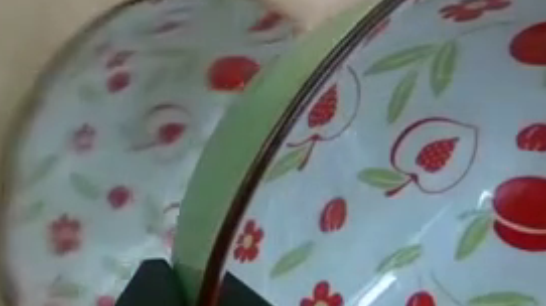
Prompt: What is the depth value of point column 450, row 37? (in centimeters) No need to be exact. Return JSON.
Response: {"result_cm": 13}

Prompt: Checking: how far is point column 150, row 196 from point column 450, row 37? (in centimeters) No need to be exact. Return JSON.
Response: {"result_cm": 11}

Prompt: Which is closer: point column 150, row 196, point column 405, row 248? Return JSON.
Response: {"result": "point column 405, row 248"}

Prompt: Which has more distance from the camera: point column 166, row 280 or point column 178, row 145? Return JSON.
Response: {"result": "point column 178, row 145"}

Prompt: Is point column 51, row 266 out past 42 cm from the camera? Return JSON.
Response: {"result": false}

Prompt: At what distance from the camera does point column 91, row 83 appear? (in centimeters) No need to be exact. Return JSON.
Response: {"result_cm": 20}

